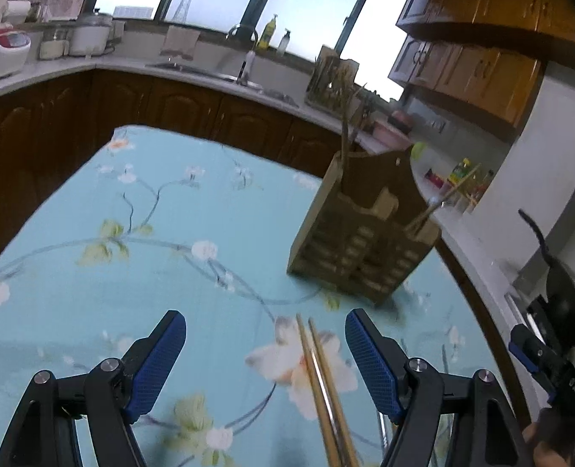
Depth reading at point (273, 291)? approximately 28.4cm
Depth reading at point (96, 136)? approximately 105.1cm
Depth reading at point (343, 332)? approximately 27.8cm
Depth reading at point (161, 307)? approximately 20.8cm
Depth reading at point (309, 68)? approximately 149.0cm
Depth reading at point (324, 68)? approximately 133.9cm
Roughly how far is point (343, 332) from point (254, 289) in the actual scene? approximately 11.2cm
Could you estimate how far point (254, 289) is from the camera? approximately 27.4cm
